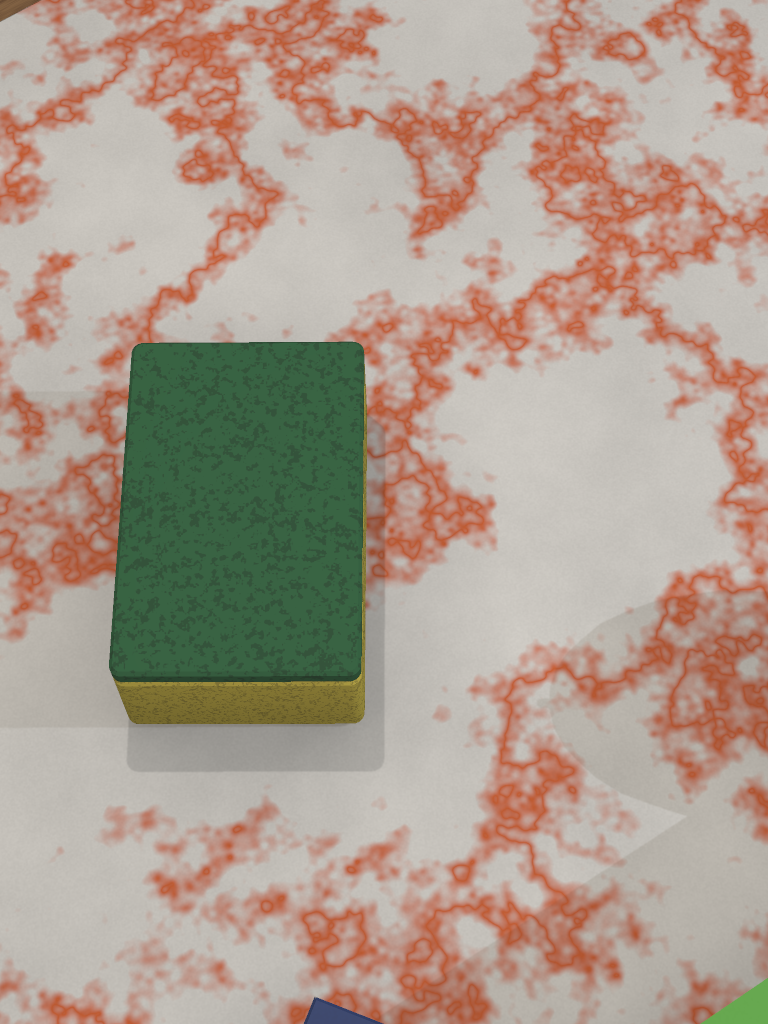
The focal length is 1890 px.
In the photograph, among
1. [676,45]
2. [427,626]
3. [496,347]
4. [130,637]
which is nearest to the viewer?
[130,637]

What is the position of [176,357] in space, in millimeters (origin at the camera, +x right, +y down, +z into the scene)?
(-59, -44, 535)

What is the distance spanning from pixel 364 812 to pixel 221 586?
2.91 inches

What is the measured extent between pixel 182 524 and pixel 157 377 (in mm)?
47

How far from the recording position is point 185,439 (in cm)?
52.4

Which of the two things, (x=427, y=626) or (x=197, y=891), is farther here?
(x=427, y=626)

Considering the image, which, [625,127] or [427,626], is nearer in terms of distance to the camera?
[427,626]

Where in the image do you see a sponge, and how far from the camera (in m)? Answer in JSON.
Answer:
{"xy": [243, 535], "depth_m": 0.510}

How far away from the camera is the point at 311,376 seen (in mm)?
532

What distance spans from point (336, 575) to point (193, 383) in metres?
0.072

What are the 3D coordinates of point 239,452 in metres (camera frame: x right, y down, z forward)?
(-0.040, -0.016, 0.521)

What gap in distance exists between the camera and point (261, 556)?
0.507 meters

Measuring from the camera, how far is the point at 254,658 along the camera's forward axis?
49.4cm

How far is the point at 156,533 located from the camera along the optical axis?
51.1 centimetres

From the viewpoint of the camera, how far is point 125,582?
50.5 cm

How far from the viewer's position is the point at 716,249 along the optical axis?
596mm

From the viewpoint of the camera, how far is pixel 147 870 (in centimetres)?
51.0

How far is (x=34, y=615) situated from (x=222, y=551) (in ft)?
0.230
